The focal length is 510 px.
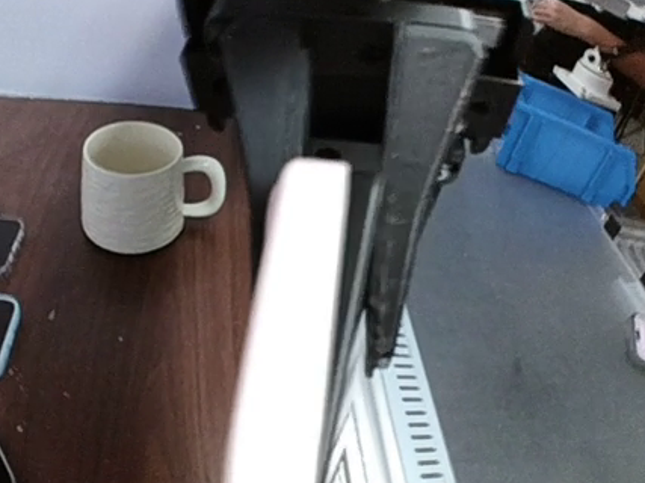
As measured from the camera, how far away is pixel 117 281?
1.365 feet

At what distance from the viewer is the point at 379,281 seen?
0.107 meters

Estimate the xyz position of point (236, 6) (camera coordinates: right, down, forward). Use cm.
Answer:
(-2.3, -6.2, 12.4)

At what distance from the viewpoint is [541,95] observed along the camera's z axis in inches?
30.53

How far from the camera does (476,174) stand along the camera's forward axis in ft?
2.312

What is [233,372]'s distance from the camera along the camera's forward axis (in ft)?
1.239

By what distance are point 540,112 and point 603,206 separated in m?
0.202

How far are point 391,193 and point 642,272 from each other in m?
0.681

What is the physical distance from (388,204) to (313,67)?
0.049 m

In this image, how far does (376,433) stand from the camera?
14.20 inches

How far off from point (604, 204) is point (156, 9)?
73.0 cm

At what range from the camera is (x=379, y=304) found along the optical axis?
0.346 ft

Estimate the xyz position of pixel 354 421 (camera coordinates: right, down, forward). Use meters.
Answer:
(0.023, 0.136, 0.366)

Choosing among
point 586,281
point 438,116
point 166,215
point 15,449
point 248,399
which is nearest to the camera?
point 248,399

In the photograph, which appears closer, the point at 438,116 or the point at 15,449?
the point at 438,116

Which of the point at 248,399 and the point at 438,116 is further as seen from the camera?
the point at 438,116

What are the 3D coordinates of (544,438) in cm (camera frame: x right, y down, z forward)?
(19.0, 16.9, 38.6)

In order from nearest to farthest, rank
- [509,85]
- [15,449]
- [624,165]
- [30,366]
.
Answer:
[509,85] → [15,449] → [30,366] → [624,165]

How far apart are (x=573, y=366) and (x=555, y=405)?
2.48 inches

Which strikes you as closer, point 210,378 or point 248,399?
point 248,399

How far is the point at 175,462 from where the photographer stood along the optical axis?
12.28 inches

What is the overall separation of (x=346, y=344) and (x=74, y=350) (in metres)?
0.334

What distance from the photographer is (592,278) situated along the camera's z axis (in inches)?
22.94
